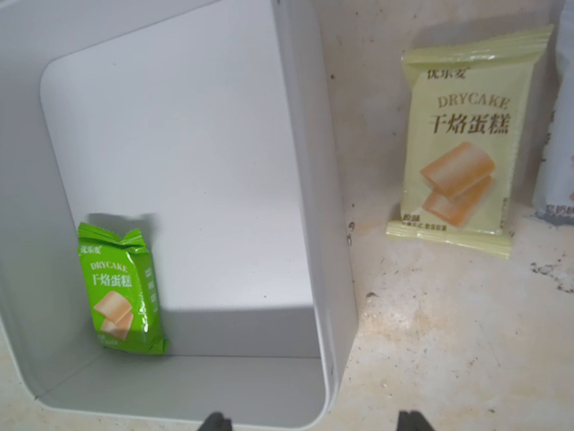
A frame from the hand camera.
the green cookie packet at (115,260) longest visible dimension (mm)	72
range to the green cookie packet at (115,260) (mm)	199
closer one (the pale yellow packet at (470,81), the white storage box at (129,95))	pale yellow packet
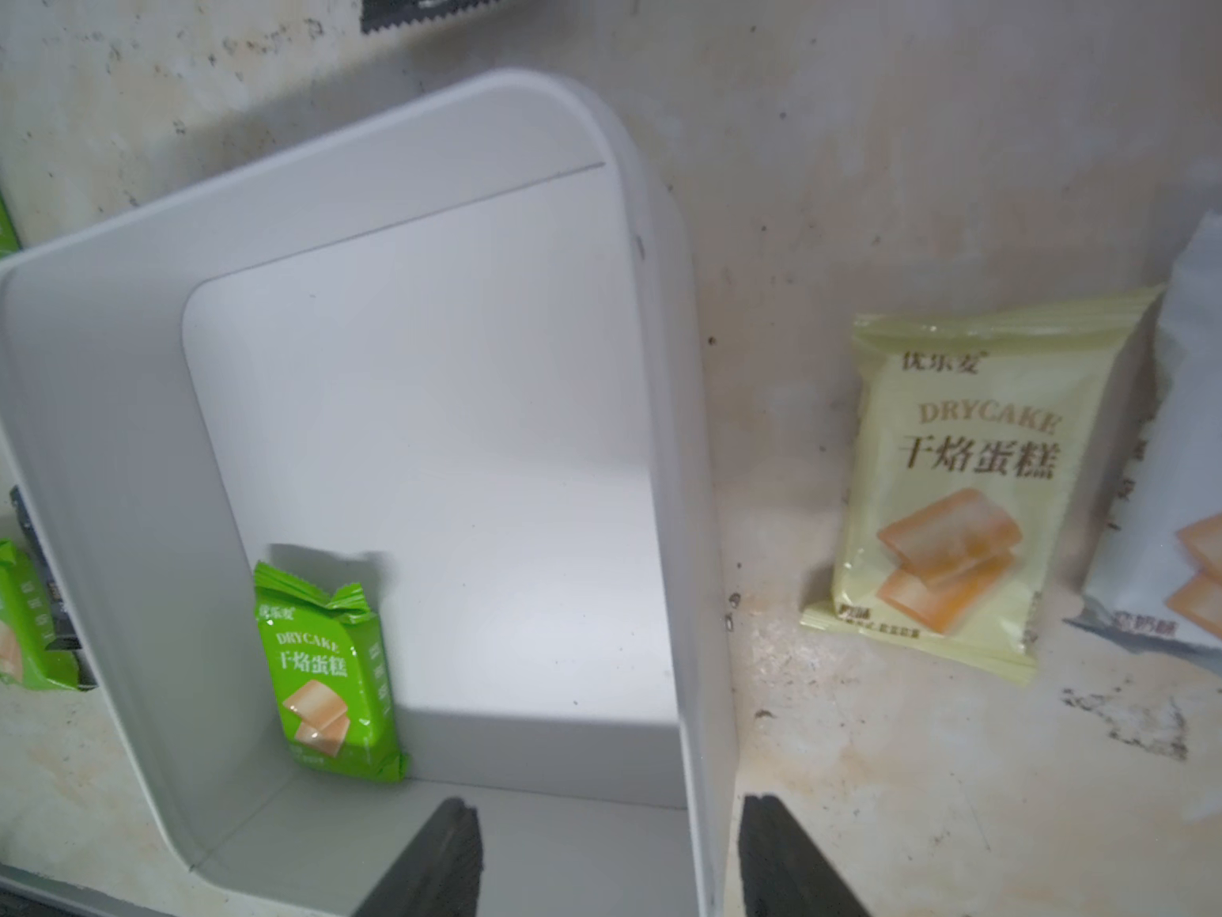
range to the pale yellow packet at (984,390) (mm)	114
